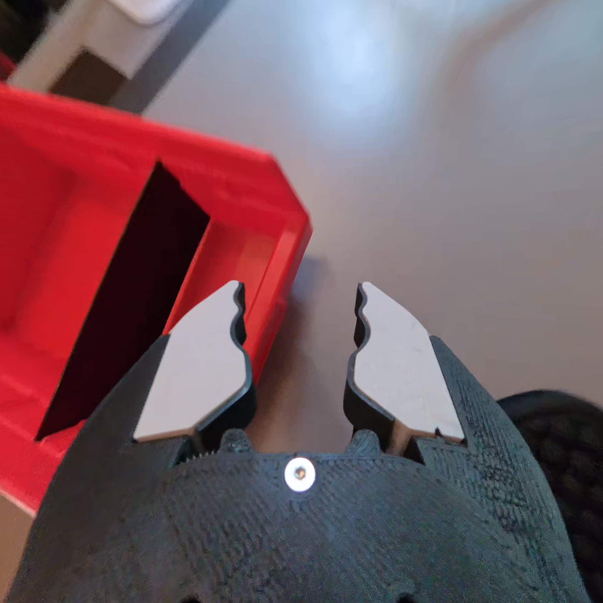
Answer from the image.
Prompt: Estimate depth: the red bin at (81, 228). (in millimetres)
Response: Seen from the camera, the red bin at (81, 228) lies at a depth of 265 millimetres.

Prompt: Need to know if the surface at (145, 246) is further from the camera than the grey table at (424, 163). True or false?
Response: False

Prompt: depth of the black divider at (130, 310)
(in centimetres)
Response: Seen from the camera, the black divider at (130, 310) lies at a depth of 19.0 centimetres.

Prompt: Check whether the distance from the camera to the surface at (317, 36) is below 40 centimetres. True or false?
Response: True

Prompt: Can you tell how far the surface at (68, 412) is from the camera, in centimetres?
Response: Relative to the camera, the surface at (68, 412) sits at a depth of 17.3 centimetres.

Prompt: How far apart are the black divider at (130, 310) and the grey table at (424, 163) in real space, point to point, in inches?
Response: Measured in 3D, the distance from the black divider at (130, 310) to the grey table at (424, 163) is 10.5 inches.

